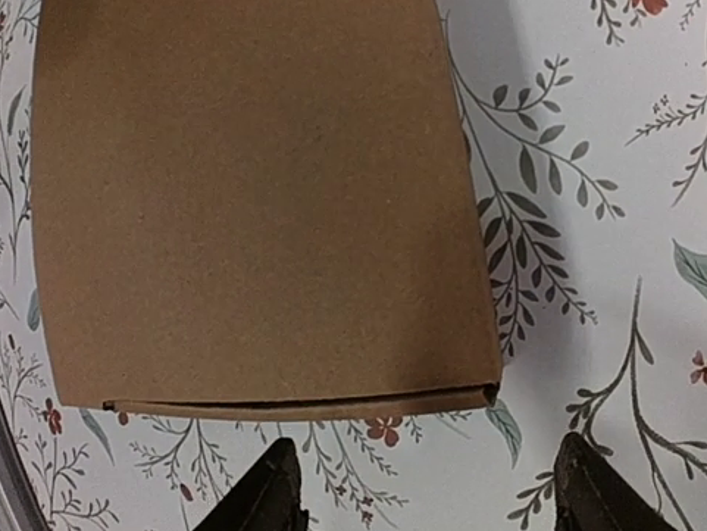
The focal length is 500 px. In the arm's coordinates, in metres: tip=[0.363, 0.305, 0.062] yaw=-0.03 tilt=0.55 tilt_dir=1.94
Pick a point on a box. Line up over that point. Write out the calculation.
Box: pixel (257, 236)
Where the gripper would land: (448, 423)
Error right in the picture ≈ -0.049 m
Error up in the picture ≈ 0.048 m
Picture right, in the arm's axes = (cos(yaw), sin(yaw)) = (cos(-0.03), sin(-0.03)) = (1.000, -0.030)
Picture up, in the arm's axes = (-sin(yaw), cos(yaw)) = (0.030, 1.000)
Move = error right × picture right + error up × picture up = -0.049 × (1.000, -0.030) + 0.048 × (0.030, 1.000) = (-0.048, 0.049) m
Goal = tip + move = (0.363, 0.305) + (-0.048, 0.049) = (0.315, 0.354) m
Length of the move = √((-0.048)² + 0.049²) = 0.069 m
Lined up before moving (within 0.02 m)? 0.069 ≥ 0.02, so no
